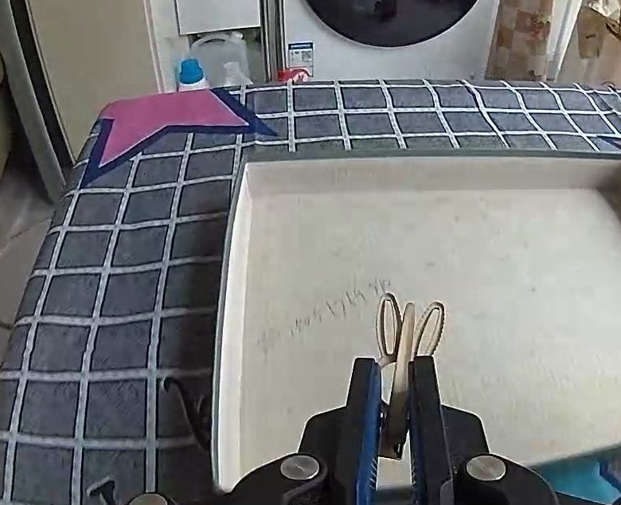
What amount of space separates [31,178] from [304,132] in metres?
1.154

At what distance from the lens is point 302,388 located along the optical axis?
0.240m

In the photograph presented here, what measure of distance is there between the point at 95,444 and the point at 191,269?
0.122 metres

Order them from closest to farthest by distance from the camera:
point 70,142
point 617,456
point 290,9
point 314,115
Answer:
point 617,456, point 314,115, point 70,142, point 290,9

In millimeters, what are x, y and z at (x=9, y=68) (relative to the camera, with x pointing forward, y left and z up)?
(885, 684, 389)

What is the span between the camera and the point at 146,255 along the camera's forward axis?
12.29 inches

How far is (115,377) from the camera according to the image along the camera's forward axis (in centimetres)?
25.2

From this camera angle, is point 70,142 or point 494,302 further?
point 70,142

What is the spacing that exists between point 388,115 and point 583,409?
0.286 meters

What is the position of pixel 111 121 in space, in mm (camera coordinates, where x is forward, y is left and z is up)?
(422, 190, 119)

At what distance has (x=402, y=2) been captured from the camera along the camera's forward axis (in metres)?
1.130

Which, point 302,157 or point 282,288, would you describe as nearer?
point 282,288

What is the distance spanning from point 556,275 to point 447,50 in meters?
1.153

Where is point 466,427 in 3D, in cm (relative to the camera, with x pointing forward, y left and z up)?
(8.7, -2.9, -3.4)

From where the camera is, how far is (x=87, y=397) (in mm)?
245

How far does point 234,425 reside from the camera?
0.734 feet

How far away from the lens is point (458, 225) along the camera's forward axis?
1.011 feet

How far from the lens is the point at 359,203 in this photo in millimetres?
327

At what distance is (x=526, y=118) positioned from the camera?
0.404m

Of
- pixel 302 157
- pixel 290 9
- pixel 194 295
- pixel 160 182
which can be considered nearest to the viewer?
pixel 194 295

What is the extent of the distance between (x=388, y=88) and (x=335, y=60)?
0.906 meters

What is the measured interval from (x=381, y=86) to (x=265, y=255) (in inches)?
8.80

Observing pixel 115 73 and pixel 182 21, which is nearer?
pixel 115 73
